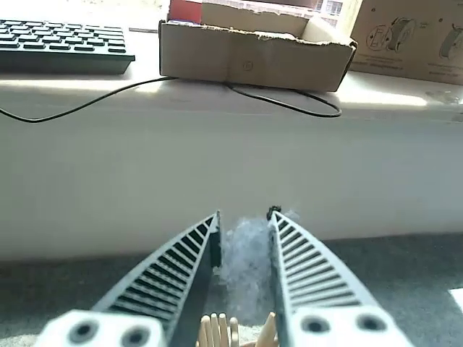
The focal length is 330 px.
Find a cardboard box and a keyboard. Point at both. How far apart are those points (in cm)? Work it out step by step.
Cardboard box: at (273, 47), depth ≈ 30.9 cm
Keyboard: at (34, 46), depth ≈ 29.1 cm
Offset across the image ≈ 21.6 cm
Depth offset = 30.9 − 29.1 = 1.8 cm
Distance = √(offset across the image² + depth offset²) = √(21.6² + 1.8²) = 21.7 cm
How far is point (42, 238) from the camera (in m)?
0.433
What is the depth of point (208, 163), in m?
0.405
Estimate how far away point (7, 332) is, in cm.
37.3
